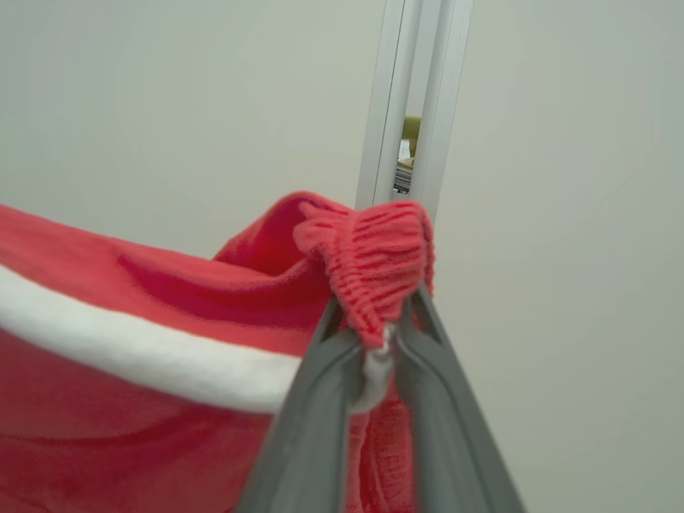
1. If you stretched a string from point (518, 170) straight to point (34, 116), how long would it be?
0.640 metres
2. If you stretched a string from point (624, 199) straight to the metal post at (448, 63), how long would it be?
0.231 metres
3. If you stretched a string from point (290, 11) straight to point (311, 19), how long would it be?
0.027 metres
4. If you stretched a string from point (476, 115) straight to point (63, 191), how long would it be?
0.552 metres
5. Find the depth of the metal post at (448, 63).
0.450 metres
